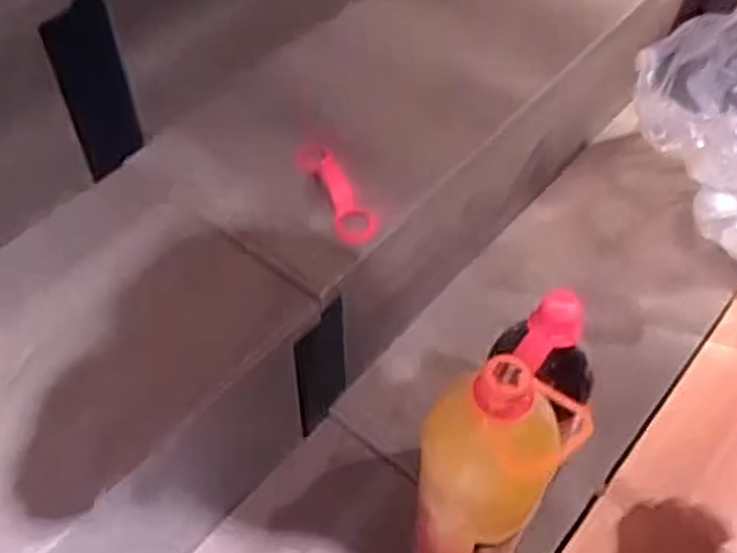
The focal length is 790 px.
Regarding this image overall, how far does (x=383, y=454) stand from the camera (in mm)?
809

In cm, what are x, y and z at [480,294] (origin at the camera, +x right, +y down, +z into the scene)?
(13.5, 2.1, 95.3)

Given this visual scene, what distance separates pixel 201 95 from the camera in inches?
39.63

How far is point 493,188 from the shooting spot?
0.878 metres

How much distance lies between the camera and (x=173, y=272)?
2.322 feet

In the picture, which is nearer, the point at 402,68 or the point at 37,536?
the point at 37,536

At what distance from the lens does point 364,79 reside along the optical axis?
1111 mm

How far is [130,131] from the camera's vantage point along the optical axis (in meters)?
0.767

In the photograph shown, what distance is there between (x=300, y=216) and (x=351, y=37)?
13.84 inches

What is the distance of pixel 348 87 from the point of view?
108.9 centimetres

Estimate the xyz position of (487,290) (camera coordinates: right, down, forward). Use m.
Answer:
(0.145, 0.017, 0.961)

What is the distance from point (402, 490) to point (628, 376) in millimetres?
287

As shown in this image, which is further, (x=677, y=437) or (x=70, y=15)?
(x=677, y=437)

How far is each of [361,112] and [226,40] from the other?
25.7 cm

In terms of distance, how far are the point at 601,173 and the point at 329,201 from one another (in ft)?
1.615

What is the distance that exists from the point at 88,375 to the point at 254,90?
504 mm

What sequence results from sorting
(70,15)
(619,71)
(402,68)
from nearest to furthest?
(70,15) → (619,71) → (402,68)

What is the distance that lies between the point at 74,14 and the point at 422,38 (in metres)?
0.598

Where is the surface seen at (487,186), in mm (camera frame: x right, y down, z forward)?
(129, -97, 861)

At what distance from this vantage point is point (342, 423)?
2.692 ft

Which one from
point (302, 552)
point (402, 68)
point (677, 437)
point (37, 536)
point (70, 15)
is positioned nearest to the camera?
point (37, 536)

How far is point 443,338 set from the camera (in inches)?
35.35
